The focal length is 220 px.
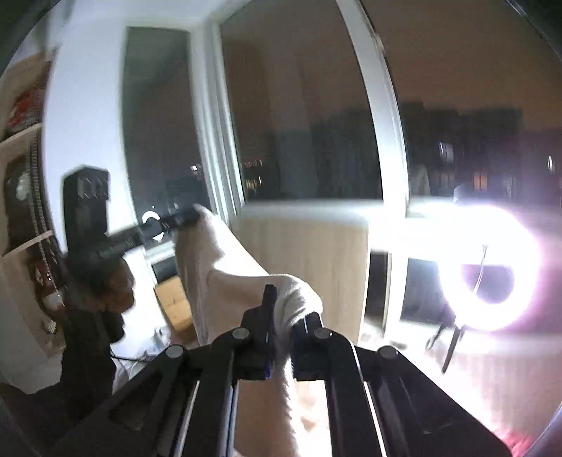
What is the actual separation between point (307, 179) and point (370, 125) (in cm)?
29.0

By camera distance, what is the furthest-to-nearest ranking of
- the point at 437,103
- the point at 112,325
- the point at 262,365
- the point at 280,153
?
the point at 280,153
the point at 437,103
the point at 112,325
the point at 262,365

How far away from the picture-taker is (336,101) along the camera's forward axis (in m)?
0.574

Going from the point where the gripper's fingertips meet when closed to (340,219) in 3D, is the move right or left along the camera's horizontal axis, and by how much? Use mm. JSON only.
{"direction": "right", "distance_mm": 174}

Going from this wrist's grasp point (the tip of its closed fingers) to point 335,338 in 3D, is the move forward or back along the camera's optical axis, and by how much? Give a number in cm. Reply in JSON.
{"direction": "back", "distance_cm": 5.7}

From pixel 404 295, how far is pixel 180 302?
0.853m

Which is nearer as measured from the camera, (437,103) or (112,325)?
(112,325)

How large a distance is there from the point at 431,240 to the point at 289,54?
2.602 feet

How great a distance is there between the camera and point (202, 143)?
89.0cm

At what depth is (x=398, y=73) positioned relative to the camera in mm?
419

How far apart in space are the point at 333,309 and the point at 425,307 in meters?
0.321

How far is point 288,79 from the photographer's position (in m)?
0.656

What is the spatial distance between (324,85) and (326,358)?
74.9 centimetres

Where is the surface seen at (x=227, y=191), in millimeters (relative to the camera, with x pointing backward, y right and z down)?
(-964, -248, -200)

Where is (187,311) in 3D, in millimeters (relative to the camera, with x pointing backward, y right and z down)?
(-813, -396, 324)

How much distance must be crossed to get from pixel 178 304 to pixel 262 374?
0.877 m

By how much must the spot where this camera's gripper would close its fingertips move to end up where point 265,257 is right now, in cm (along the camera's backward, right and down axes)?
(-72.2, -6.5, 5.3)

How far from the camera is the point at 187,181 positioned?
93.2cm

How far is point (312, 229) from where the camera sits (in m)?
0.675

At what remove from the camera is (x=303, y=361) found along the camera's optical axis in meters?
0.067

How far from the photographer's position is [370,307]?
0.731 m

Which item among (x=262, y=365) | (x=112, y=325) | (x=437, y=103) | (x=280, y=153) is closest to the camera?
(x=262, y=365)

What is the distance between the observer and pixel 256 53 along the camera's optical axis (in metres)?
0.697

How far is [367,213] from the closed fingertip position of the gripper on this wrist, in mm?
511

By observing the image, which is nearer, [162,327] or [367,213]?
[367,213]

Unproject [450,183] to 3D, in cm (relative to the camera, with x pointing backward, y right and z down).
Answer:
(-43.0, 44.2, -13.3)

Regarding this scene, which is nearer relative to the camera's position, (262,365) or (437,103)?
(262,365)
